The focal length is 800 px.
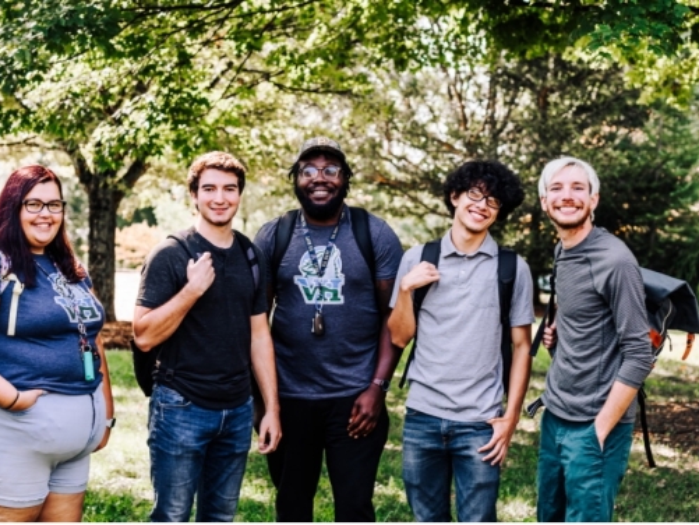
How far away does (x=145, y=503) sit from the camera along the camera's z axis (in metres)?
5.78

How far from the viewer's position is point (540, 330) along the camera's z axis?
3868 mm

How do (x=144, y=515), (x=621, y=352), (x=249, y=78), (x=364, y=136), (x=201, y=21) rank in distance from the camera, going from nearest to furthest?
(x=621, y=352), (x=144, y=515), (x=201, y=21), (x=249, y=78), (x=364, y=136)

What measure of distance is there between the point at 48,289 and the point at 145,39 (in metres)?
5.13

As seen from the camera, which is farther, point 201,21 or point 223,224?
point 201,21

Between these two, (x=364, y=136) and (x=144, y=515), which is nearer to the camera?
(x=144, y=515)

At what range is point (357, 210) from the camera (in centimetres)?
408

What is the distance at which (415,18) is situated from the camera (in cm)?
955

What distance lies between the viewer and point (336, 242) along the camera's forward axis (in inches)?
157

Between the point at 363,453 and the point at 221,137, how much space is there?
1025 cm

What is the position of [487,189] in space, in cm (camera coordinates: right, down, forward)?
(64, -34, 369)

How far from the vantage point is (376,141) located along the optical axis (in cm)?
1940

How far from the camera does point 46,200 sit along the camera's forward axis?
3223 millimetres

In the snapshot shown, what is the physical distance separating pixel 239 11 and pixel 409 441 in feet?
21.0

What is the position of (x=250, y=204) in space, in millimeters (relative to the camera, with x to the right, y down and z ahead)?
(-3236, -1891, 26032)

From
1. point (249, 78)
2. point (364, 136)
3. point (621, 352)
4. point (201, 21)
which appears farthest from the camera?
point (364, 136)

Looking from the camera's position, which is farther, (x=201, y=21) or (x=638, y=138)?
(x=638, y=138)

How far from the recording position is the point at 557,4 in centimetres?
690

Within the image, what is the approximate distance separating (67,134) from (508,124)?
13220 mm

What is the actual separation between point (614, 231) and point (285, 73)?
12171 millimetres

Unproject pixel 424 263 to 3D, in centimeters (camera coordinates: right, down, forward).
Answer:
(34, 0, 361)

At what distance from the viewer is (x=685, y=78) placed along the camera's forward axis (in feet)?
39.2

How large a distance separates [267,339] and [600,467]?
5.28 ft
